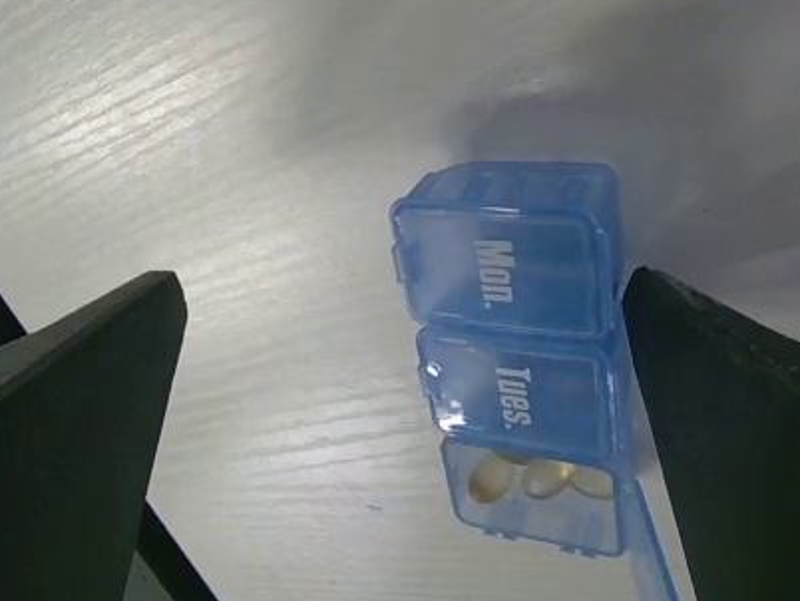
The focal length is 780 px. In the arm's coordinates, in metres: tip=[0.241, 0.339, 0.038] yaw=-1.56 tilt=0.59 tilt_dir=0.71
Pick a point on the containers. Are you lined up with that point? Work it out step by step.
Containers: pixel (510, 313)
Where the gripper would land: (402, 285)
Error right in the image ~ 0.022 m
Error up in the image ~ 0.000 m
Image right, in the arm's axes = (cos(yaw), sin(yaw)) = (cos(-1.56), sin(-1.56)) = (0.011, -1.000)
Image up, in the arm's axes = (-sin(yaw), cos(yaw)) = (1.000, 0.011)
Move = error right * image right + error up * image up = 0.022 * (0.011, -1.000) + 0.000 * (1.000, 0.011) = (0.000, -0.022) m
Goal = tip + move = (0.241, 0.339) + (0.000, -0.022) = (0.241, 0.317) m
Distance to move = sqrt(0.000**2 + (-0.022)**2) = 0.022 m
Lined up (within 0.02 m)? 0.022 >= 0.02, so no
